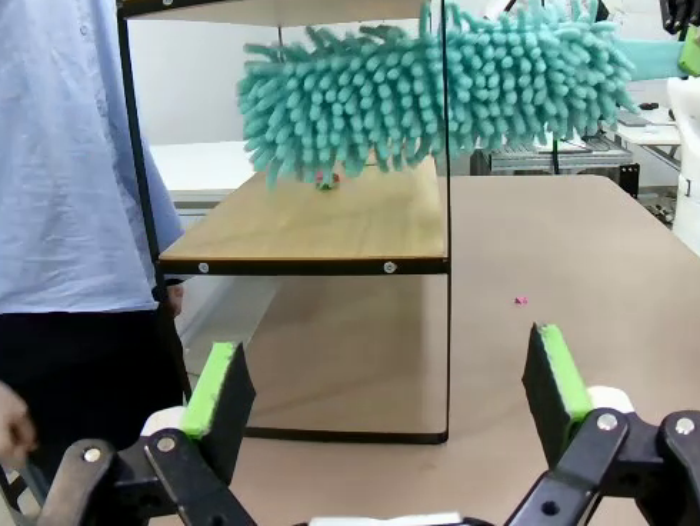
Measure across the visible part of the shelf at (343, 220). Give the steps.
Physical size ≈ 20.0 cm
Opposite edges: (190, 228), (445, 215)
Size in pixels = √((445 - 190)² + (228 - 215)²) = 255 px
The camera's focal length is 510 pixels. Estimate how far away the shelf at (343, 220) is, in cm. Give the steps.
Distance = focal length · physical size / size in pixels = 510 · 20.0 / 255 = 40.0 cm
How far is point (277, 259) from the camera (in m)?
0.334
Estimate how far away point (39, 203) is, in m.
0.433
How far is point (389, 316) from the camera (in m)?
0.569
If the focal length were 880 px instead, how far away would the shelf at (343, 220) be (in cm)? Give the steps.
Distance = focal length · physical size / size in pixels = 880 · 20.0 / 255 = 69.0 cm
